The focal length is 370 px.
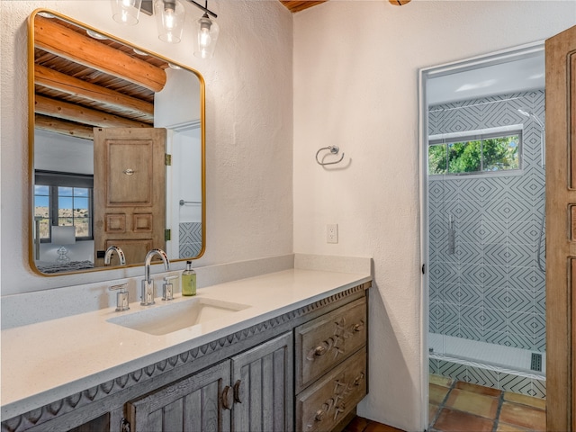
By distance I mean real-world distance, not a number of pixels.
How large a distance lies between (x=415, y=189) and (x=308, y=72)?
1.03 metres

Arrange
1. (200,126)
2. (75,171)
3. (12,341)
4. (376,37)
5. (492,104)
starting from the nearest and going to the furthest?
(12,341)
(75,171)
(200,126)
(376,37)
(492,104)

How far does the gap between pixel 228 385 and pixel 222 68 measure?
1.51m

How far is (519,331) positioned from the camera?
10.3 ft

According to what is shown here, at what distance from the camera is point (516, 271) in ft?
10.5

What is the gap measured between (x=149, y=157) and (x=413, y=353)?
65.7 inches

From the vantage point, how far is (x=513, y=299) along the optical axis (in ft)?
10.5

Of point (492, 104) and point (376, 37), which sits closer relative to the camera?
point (376, 37)

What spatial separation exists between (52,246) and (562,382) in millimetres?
2102

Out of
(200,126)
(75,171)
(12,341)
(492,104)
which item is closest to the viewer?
(12,341)

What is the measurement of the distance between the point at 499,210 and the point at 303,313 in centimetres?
253

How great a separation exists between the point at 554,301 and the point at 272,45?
2.00 metres

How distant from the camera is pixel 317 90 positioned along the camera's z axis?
236cm

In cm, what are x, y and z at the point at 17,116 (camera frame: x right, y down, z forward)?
(-86, -32, 119)

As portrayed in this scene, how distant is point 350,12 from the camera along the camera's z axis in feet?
7.32

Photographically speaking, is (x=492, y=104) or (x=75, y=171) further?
(x=492, y=104)

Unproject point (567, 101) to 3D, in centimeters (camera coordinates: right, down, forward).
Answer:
(119, -49, 158)

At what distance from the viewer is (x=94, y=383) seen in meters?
0.83

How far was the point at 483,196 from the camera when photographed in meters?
3.34

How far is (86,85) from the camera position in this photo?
1.39 meters

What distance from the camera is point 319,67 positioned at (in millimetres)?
2348

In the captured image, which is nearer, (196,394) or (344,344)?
(196,394)

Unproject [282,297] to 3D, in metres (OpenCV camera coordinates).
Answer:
(-0.02, 0.34, 1.55)
